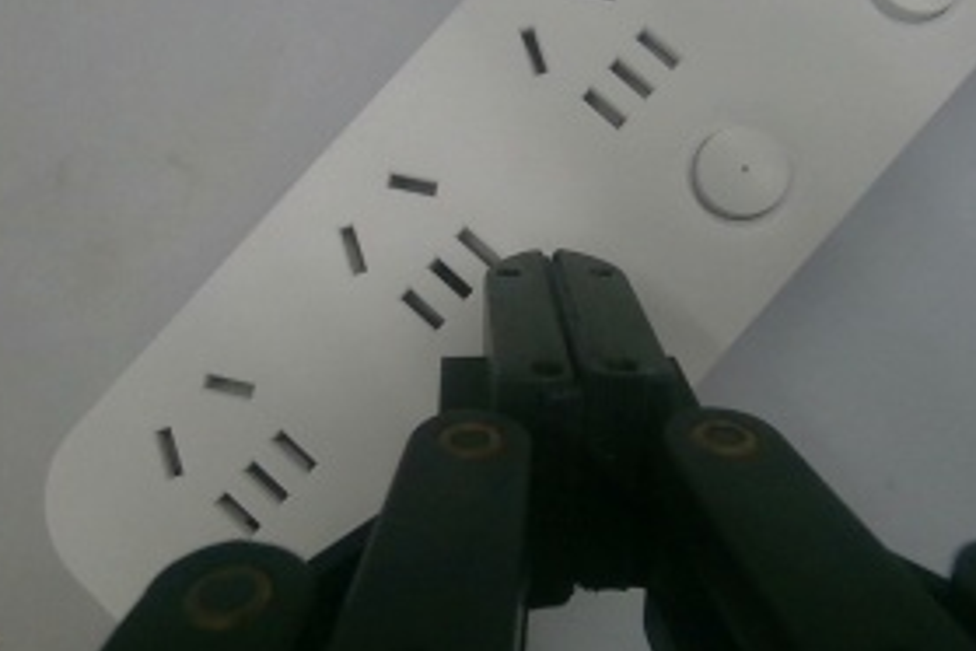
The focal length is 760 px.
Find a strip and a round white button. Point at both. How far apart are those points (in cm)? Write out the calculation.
Strip: pixel (547, 176), depth: about 11.8 cm
Round white button: pixel (743, 173), depth: about 11.6 cm
Difference in the image plane: about 3.0 cm
Depth difference = 11.8 - 11.6 = 0.2 cm
Total distance = sqrt(difference in the image plane^2 + depth difference^2) = sqrt(3.0^2 + 0.2^2) = 3.0 cm
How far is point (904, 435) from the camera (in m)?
0.145
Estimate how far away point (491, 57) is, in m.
0.119
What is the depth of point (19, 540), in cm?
14.7
